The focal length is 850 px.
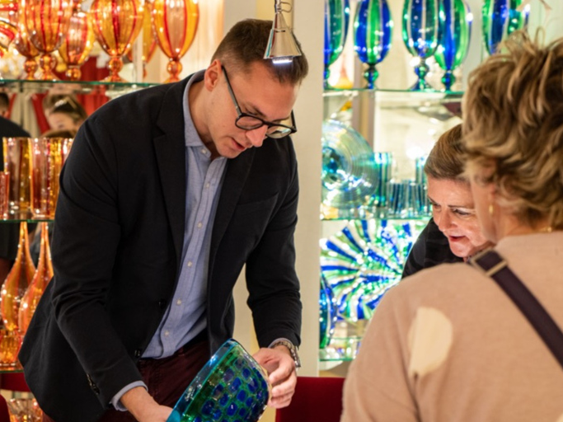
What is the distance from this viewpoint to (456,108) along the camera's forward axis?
10.2ft

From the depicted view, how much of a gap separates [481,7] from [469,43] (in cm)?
29

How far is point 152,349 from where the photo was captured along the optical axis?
199 cm

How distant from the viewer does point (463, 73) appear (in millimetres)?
3335

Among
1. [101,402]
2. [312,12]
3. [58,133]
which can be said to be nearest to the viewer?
[101,402]

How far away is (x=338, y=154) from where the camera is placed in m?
2.87

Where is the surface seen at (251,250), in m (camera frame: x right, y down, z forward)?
(-0.07, 0.09, 2.02)

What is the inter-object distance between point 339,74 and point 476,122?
2.19 m

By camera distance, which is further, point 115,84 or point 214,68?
point 115,84

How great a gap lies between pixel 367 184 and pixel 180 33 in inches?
32.5

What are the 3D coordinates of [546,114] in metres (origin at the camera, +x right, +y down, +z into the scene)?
(0.30, -0.11, 0.96)

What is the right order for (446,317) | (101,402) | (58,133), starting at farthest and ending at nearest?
(58,133)
(101,402)
(446,317)

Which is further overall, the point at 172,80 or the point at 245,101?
the point at 172,80

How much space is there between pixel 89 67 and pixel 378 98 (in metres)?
1.08

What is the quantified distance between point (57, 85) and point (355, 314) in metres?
1.27

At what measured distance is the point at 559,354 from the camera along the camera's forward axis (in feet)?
2.93

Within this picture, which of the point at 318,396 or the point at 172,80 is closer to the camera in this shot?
the point at 318,396

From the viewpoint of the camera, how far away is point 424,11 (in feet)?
9.48

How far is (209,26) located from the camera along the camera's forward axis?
272 centimetres

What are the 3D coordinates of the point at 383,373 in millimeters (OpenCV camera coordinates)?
(118, 188, 974)

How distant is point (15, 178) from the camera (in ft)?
8.58

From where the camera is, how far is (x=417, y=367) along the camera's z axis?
941mm

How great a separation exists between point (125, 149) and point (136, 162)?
0.12 ft
